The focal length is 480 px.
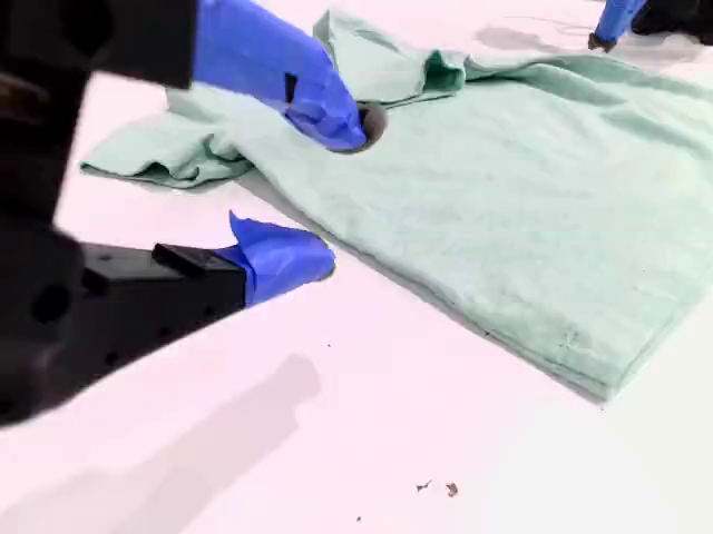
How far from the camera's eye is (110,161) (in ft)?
0.81

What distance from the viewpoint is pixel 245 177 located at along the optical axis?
246 mm

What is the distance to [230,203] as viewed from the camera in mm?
228
